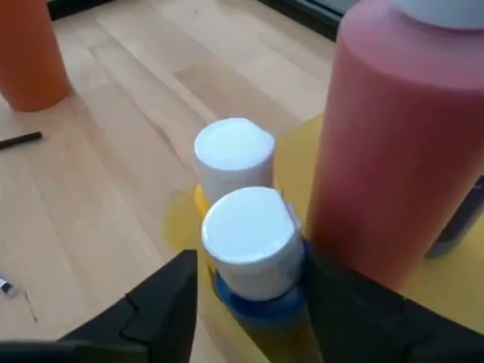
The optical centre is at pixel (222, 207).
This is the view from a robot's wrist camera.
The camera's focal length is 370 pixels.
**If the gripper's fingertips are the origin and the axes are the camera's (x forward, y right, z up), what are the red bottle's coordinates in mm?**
(-30, 38, 49)

